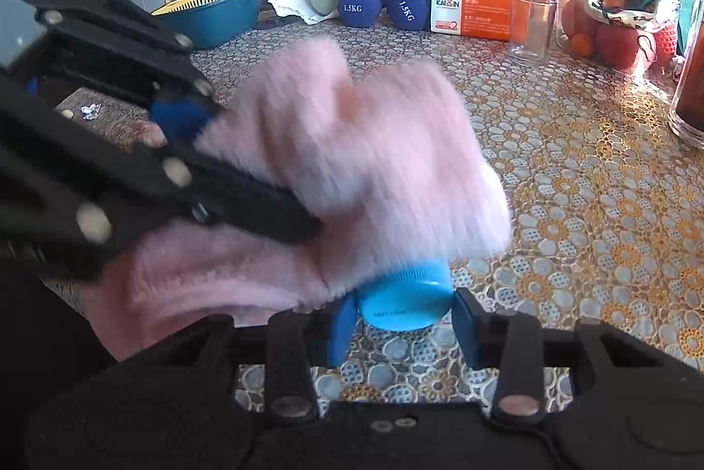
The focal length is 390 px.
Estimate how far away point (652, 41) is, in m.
0.383
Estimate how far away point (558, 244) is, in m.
0.215
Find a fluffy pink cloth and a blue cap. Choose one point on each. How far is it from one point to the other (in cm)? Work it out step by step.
Fluffy pink cloth: pixel (381, 156), depth ≈ 8.4 cm
Blue cap: pixel (409, 299), depth ≈ 13.4 cm
Gap across the image ≈ 4.5 cm
Depth gap = 13.4 − 8.4 = 5.0 cm
Straight-line distance = √(gap across the image² + depth gap²) = √(4.5² + 5.0²) = 6.7 cm
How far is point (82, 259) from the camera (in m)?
0.057
